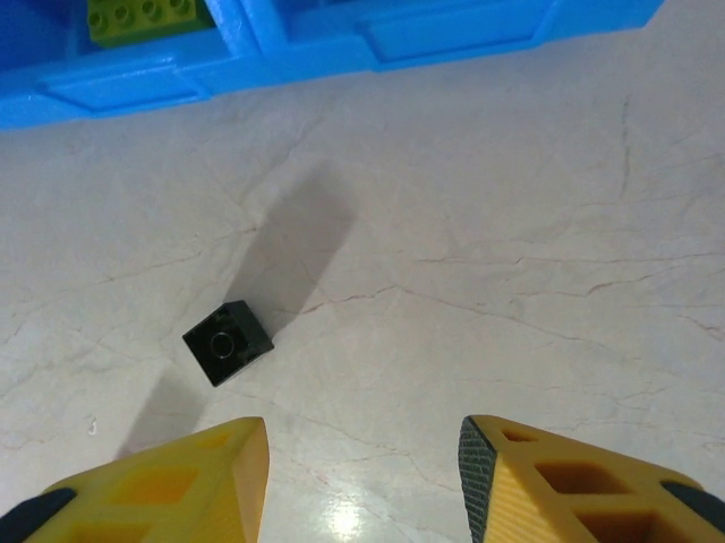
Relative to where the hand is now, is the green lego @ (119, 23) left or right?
Going by the photo, left.
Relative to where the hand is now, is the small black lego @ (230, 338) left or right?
Going by the photo, left.
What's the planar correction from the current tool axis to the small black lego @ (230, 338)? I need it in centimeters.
Move 6.5 centimeters to the left and 5.5 centimeters down.
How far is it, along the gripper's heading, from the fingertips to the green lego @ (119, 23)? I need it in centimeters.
Roughly 19.3 centimeters.
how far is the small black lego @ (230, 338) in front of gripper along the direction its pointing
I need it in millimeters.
It's 117 millimeters.
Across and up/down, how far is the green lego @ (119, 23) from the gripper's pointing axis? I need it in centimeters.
To line the gripper up with the green lego @ (119, 23) in its own frame, it should move 12.5 centimeters to the left and 8.8 centimeters up.
